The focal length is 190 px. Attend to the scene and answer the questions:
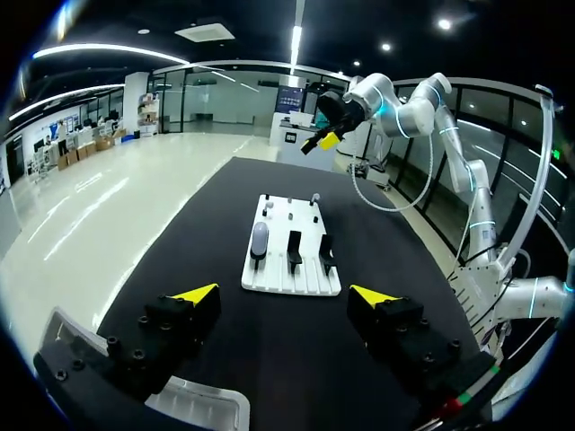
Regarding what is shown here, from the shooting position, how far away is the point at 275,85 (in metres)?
3.86

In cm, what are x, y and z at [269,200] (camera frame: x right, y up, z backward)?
(-5.4, 4.8, -50.3)

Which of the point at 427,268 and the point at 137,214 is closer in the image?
the point at 427,268

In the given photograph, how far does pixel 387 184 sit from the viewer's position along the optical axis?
3075 mm

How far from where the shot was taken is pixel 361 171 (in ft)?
10.05

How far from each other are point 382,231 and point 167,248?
507 mm

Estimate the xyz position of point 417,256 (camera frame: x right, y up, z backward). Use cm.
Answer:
(32.0, -9.5, -39.2)

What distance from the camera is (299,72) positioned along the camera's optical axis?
145.31 inches

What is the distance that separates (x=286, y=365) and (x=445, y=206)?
3.01 metres

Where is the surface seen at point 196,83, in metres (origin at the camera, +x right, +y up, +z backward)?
(-2.535, 3.635, -3.674)

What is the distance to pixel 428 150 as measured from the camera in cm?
245.3

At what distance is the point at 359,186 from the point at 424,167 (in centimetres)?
279.3

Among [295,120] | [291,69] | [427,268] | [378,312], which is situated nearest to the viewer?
[378,312]

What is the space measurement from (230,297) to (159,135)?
237.55 inches

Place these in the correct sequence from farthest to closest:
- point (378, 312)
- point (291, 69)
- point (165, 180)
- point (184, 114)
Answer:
point (184, 114), point (291, 69), point (165, 180), point (378, 312)

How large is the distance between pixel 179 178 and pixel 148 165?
976 millimetres

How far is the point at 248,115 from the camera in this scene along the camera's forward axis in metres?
4.24

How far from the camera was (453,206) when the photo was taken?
1930 millimetres

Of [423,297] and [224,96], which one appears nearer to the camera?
[423,297]

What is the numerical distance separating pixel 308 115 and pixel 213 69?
11.031 ft

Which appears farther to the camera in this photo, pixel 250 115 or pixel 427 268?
pixel 250 115

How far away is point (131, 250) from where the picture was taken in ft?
3.35

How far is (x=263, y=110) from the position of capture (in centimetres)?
419.4
